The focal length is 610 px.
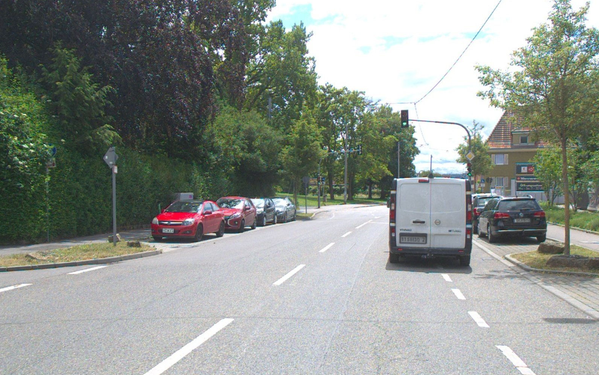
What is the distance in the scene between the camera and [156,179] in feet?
92.5

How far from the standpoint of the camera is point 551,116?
14.2 meters

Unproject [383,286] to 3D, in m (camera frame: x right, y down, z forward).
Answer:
(1.46, 1.64, 10.57)

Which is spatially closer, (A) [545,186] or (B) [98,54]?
(B) [98,54]

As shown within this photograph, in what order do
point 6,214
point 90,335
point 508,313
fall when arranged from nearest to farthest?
1. point 90,335
2. point 508,313
3. point 6,214

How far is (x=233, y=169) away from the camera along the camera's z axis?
127ft

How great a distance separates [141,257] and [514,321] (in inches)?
427

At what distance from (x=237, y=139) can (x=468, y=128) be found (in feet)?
49.5

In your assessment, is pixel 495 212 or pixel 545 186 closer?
pixel 495 212

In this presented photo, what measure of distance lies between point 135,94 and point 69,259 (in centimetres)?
1103

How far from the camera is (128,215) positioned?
25332mm

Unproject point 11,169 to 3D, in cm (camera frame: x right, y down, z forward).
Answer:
(-852, -51, 1788)

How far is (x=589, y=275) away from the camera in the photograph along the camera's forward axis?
11.7m

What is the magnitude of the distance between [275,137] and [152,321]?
35382 millimetres

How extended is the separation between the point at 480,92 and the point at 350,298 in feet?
23.3

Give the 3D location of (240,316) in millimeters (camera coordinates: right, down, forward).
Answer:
(-744, 1539, 7608)

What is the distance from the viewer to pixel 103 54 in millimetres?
23146

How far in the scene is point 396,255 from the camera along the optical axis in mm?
13971

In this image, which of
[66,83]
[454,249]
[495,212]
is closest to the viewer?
[454,249]

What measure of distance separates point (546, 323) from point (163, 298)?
5329mm

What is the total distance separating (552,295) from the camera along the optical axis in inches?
387

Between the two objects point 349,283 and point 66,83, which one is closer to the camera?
point 349,283

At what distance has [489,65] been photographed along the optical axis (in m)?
14.0
